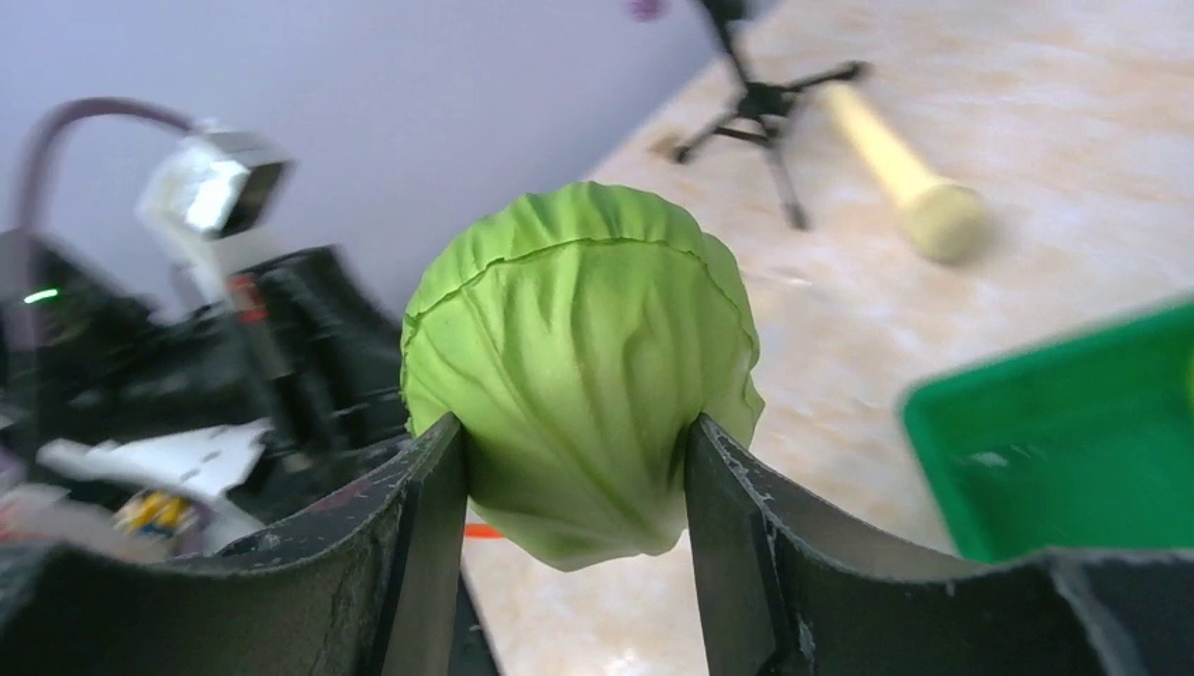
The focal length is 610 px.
The true width of the cabbage at (582,338) is 69 millimeters.
From the viewpoint of this photo, the cabbage at (582,338) is 121 millimeters away.
